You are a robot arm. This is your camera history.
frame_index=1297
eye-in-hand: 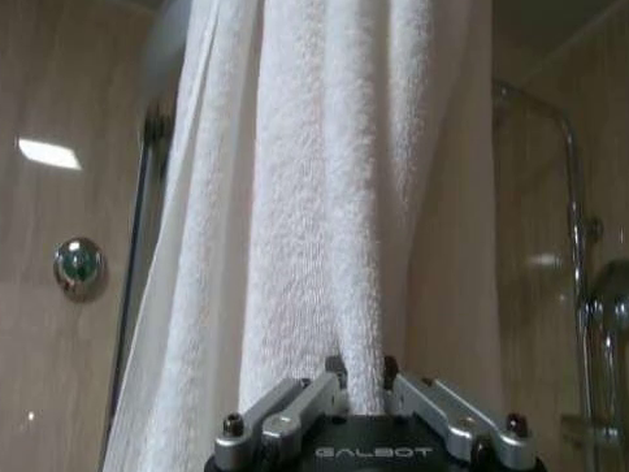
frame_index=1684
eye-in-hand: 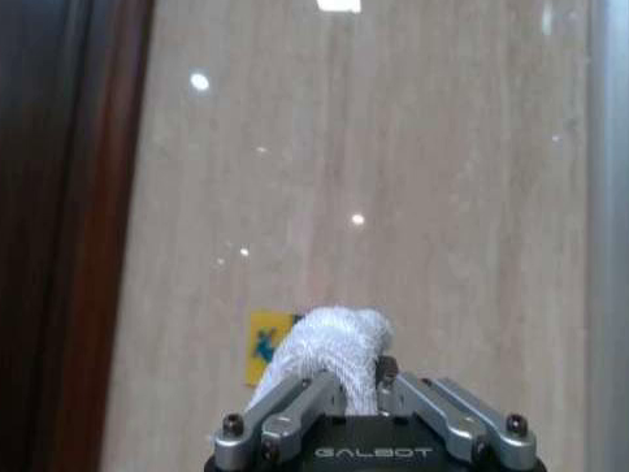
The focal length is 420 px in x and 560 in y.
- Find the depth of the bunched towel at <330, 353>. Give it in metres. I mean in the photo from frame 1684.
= 0.184
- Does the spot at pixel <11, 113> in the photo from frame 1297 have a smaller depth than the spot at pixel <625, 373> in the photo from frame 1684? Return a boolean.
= False
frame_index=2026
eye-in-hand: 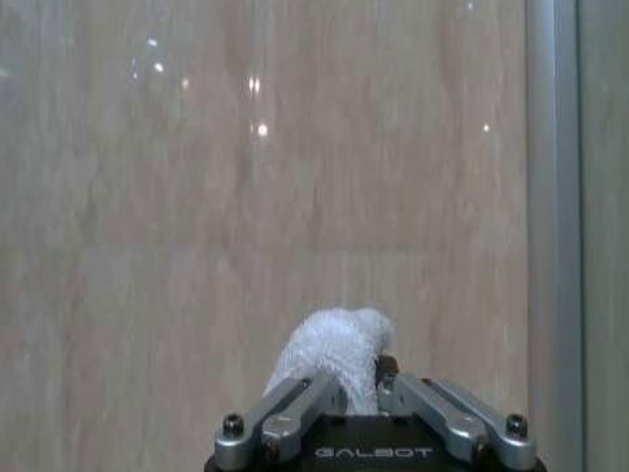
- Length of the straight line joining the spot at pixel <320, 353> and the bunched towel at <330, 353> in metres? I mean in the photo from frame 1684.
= 0.005
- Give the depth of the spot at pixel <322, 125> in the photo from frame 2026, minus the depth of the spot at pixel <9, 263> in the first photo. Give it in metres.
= -0.495
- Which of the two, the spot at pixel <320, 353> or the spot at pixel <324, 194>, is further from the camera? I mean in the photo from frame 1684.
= spot at pixel <324, 194>
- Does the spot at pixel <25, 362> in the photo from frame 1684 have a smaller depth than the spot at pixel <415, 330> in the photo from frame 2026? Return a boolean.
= False
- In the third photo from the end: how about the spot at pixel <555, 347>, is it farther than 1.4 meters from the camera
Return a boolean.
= False
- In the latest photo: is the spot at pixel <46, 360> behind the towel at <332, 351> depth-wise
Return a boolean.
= True
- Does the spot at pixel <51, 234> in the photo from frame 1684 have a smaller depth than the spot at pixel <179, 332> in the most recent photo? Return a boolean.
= False
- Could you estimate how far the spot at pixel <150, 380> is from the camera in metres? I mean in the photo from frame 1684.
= 0.488
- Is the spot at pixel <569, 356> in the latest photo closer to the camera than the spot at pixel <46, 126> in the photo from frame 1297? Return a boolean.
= True
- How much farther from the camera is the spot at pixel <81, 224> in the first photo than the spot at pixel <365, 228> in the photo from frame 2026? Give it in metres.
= 0.535
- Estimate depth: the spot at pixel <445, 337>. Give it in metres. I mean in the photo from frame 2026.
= 0.381
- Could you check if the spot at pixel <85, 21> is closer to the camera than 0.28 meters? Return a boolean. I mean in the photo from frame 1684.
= False
